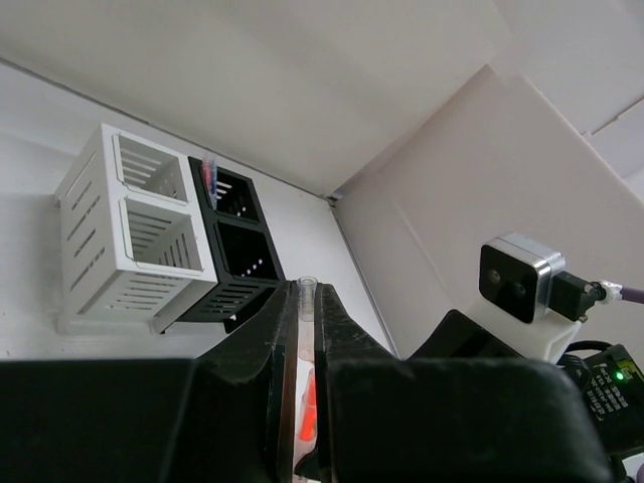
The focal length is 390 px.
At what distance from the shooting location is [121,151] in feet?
1.460

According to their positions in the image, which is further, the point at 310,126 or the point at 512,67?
the point at 512,67

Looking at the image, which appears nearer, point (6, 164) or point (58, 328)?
point (58, 328)

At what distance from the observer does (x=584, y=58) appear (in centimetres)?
98.8

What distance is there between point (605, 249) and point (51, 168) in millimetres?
886

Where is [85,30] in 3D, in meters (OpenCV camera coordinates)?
(-0.345, -0.311, 0.560)

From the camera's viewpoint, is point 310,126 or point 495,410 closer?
point 495,410

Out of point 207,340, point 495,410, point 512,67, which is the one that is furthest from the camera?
point 512,67

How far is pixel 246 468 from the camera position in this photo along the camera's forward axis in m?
0.061

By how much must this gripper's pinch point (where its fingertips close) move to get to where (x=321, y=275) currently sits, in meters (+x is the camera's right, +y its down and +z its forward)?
(-0.001, 0.042, 0.678)

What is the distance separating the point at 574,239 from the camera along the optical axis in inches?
29.11

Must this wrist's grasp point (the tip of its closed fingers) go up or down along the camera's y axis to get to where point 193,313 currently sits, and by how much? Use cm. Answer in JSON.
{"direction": "down", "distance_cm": 6.6}

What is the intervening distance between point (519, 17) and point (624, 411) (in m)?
0.851

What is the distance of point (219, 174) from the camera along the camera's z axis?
534 mm

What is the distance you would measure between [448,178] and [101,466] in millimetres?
970

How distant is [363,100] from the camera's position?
832mm

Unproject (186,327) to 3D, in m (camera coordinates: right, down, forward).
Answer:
(-0.179, 0.104, 0.510)

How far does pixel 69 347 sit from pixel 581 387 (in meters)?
0.444

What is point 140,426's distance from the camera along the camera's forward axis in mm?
31

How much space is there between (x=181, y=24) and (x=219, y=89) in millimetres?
127

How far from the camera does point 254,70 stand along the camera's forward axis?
0.695 m

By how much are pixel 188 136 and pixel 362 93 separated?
36.3 cm

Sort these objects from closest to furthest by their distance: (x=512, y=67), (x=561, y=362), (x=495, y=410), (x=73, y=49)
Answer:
1. (x=495, y=410)
2. (x=561, y=362)
3. (x=73, y=49)
4. (x=512, y=67)

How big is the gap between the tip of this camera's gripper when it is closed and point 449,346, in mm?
114

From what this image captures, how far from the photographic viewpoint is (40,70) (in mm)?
585

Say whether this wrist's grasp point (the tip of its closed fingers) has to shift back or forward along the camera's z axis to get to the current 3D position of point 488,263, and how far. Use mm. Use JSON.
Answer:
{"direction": "forward", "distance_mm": 86}

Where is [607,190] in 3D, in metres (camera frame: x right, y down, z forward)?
(0.518, -0.104, 0.714)
